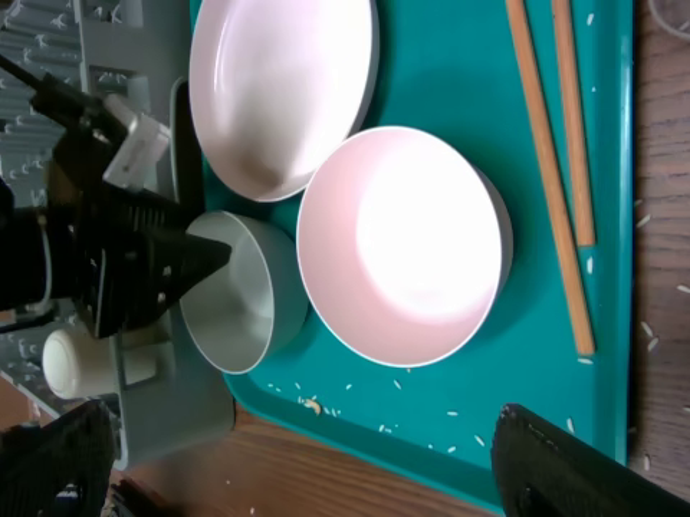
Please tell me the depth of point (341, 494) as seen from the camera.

0.343 metres.

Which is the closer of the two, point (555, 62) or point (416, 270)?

Point (555, 62).

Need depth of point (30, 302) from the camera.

0.244 metres.

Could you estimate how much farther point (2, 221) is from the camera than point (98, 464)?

0.138 metres.

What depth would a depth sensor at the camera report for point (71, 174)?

0.245 metres.

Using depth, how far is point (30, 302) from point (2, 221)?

0.048 metres.

